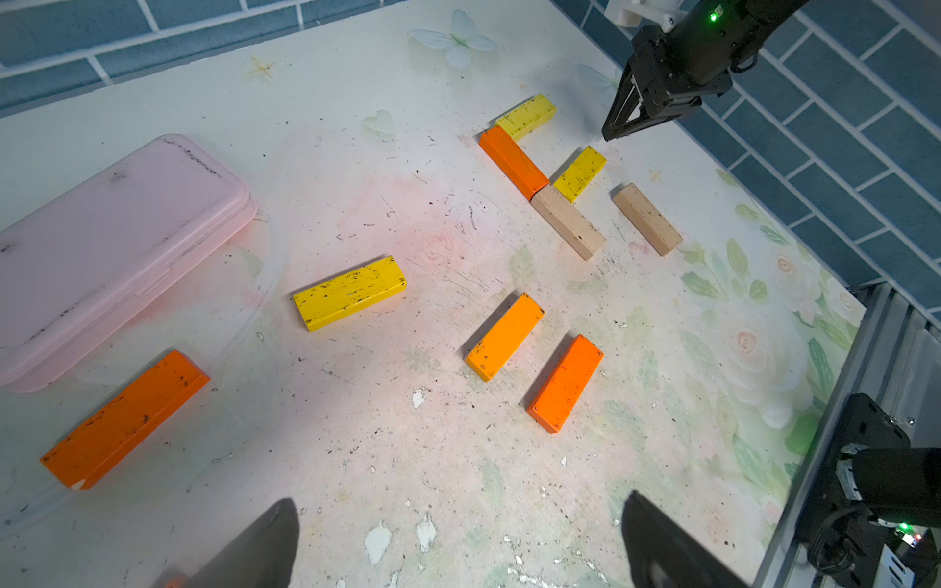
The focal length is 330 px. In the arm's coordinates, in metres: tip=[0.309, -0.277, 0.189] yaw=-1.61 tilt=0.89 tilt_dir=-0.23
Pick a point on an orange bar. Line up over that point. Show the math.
Orange bar: at (498, 143)
Where the gripper would land: (407, 476)
Gap right in the image: about 0.078 m
Gap up in the image: about 0.313 m
Image right, in the arm's axes = (cos(yaw), sin(yaw)) = (cos(-1.61), sin(-1.61)) = (-0.039, -0.999)
Image up, in the arm's axes = (-sin(yaw), cos(yaw)) = (0.999, -0.039)
Move = gap right * image right + gap up * image up = 0.078 * (-0.039, -0.999) + 0.313 * (0.999, -0.039) = (0.310, -0.090) m
New position = tip + move = (0.309, -0.277) + (0.310, -0.090) = (0.619, -0.367) m
Length of the move = sqrt(0.310^2 + (-0.090)^2) = 0.323 m
Lined up before the move (within 0.02 m)? 0.323 >= 0.02, so no
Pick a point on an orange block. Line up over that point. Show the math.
Orange block: at (89, 452)
Where the gripper would land: (407, 476)
Gap right in the image: about -0.202 m
Gap up in the image: about 0.015 m
Image right, in the arm's axes = (cos(yaw), sin(yaw)) = (cos(-1.61), sin(-1.61)) = (-0.039, -0.999)
Image up, in the arm's axes = (-sin(yaw), cos(yaw)) = (0.999, -0.039)
Move = gap right * image right + gap up * image up = -0.202 * (-0.039, -0.999) + 0.015 * (0.999, -0.039) = (0.023, 0.201) m
New position = tip + move = (0.309, -0.277) + (0.023, 0.201) = (0.332, -0.076) m
Length of the move = sqrt(0.023^2 + 0.201^2) = 0.202 m
Lined up before the move (within 0.02 m)? 0.202 >= 0.02, so no
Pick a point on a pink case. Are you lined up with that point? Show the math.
Pink case: at (93, 256)
Where the gripper would land: (407, 476)
Gap right in the image: about -0.228 m
Gap up in the image: about 0.133 m
Image right, in the arm's axes = (cos(yaw), sin(yaw)) = (cos(-1.61), sin(-1.61)) = (-0.039, -0.999)
Image up, in the arm's axes = (-sin(yaw), cos(yaw)) = (0.999, -0.039)
Move = gap right * image right + gap up * image up = -0.228 * (-0.039, -0.999) + 0.133 * (0.999, -0.039) = (0.142, 0.223) m
New position = tip + move = (0.309, -0.277) + (0.142, 0.223) = (0.451, -0.054) m
Length of the move = sqrt(0.142^2 + 0.223^2) = 0.264 m
Lined up (within 0.02 m)? 0.264 >= 0.02, so no
